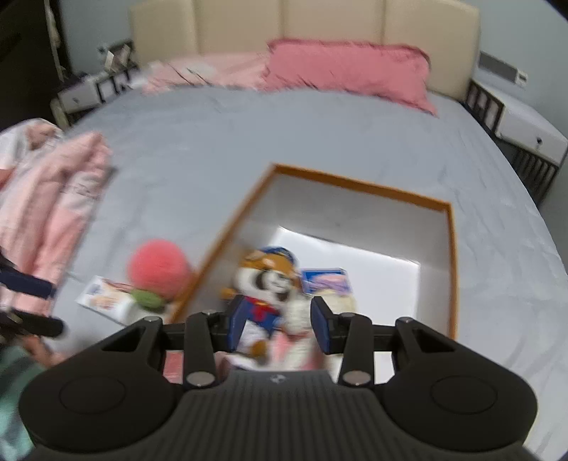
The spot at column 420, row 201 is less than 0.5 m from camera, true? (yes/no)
Yes.

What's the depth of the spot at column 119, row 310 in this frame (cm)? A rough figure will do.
Approximately 29 cm.

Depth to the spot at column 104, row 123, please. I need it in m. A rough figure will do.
Depth: 0.83 m.

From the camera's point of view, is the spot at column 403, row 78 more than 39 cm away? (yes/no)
Yes.

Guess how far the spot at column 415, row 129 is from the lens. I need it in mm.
Around 658 mm.

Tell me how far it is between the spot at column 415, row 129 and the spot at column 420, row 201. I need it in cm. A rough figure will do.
About 52 cm, straight-line.

